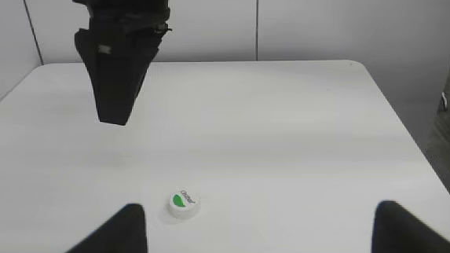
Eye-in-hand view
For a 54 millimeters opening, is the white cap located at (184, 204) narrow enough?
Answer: yes
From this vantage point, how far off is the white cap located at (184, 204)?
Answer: about 16.1 inches
